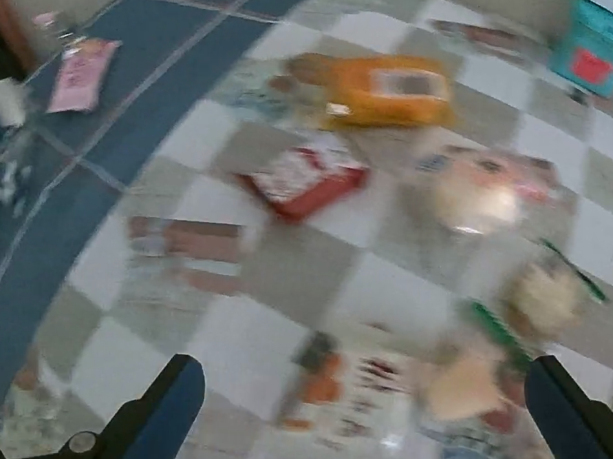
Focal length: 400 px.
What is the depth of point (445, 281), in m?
0.25
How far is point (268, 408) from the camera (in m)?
0.21
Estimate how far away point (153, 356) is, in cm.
22.2
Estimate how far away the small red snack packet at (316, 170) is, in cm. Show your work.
True span ≈ 6.5 cm
Edges: (263, 201), (350, 152)
Span in the image = √((350 - 263)² + (201 - 152)²) = 100 px
Depth = focal length × true span / span in the image = 400 × 6.5 / 100 = 26.0 cm
